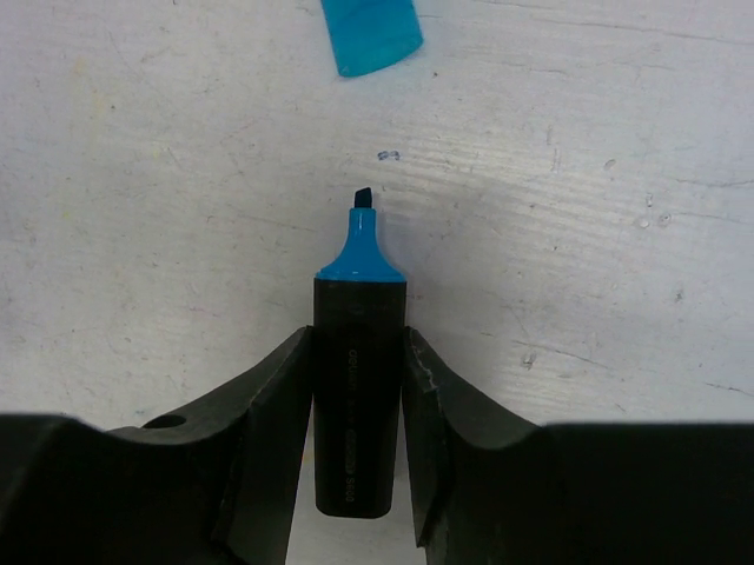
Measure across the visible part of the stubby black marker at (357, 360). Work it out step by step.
Physical span ~ 10.0 cm
Edge pixels: (354, 517), (362, 190)
Span in pixels = sqrt((362 - 354)**2 + (517 - 190)**2) = 327 px
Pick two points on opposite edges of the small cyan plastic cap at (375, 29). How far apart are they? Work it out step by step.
Physical span ~ 2.6 cm
Edge pixels: (331, 40), (417, 20)
Span in pixels = sqrt((417 - 331)**2 + (40 - 20)**2) = 88 px
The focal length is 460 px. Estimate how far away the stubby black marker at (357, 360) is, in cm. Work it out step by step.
Distance = focal length * physical span / span in pixels = 460 * 10.0 / 327 = 14.1 cm
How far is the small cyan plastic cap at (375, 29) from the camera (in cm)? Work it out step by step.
Distance = focal length * physical span / span in pixels = 460 * 2.6 / 88 = 13.6 cm
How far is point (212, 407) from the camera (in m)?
0.084
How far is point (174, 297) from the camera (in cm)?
16.3
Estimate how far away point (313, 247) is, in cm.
15.2
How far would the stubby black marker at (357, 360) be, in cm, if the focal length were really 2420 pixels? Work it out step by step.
Distance = focal length * physical span / span in pixels = 2420 * 10.0 / 327 = 74.0 cm
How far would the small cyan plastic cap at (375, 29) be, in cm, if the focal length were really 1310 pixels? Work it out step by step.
Distance = focal length * physical span / span in pixels = 1310 * 2.6 / 88 = 38.7 cm
